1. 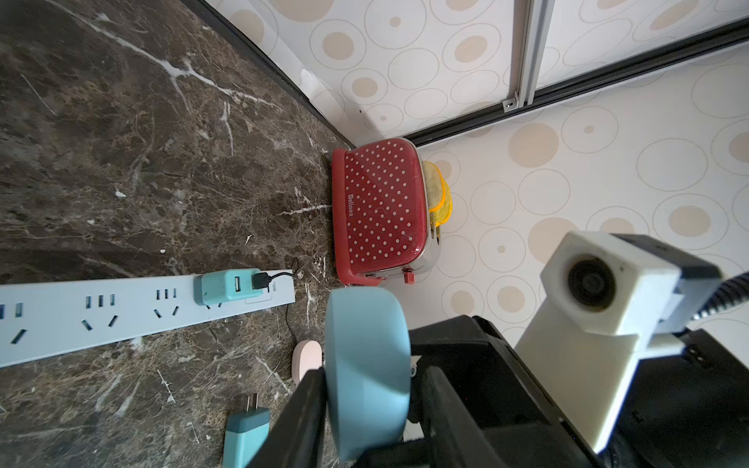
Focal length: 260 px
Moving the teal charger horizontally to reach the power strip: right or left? Left
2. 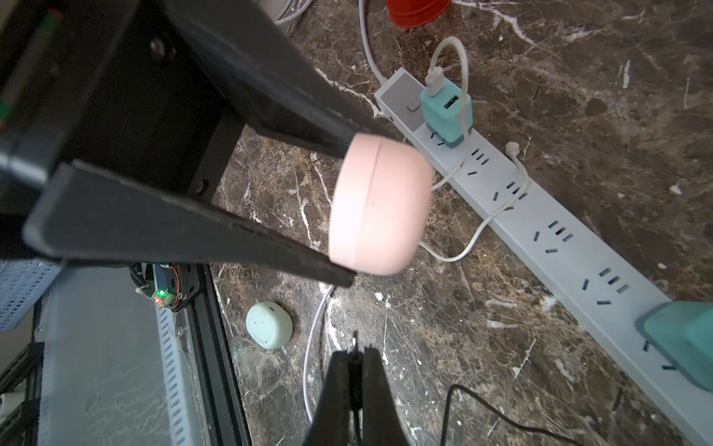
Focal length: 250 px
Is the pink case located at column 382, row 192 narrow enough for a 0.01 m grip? No
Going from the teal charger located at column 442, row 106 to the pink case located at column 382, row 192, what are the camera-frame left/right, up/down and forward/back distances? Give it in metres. 0.065 m left, then 0.082 m down, then 0.141 m back
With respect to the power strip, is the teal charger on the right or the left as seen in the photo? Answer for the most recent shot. Left
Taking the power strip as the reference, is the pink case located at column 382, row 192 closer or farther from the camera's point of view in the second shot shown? Closer
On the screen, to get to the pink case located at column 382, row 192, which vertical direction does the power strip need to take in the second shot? Up
